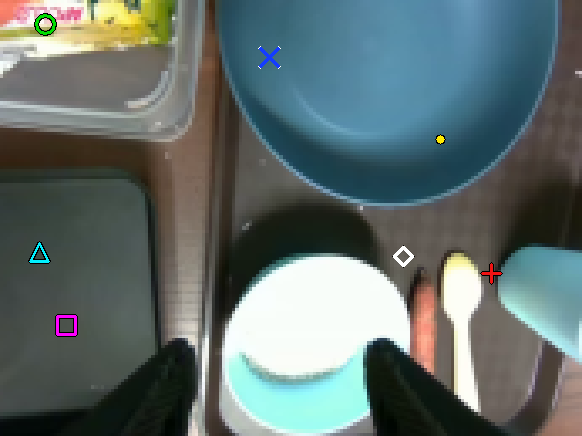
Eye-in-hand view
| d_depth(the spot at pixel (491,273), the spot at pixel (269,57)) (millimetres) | 71 |
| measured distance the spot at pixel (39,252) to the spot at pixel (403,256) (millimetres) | 247 |
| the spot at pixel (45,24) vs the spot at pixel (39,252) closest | spot at pixel (45,24) |
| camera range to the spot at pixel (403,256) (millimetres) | 296 |
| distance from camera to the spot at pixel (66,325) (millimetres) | 251 |
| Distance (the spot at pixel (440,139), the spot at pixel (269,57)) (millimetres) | 127 |
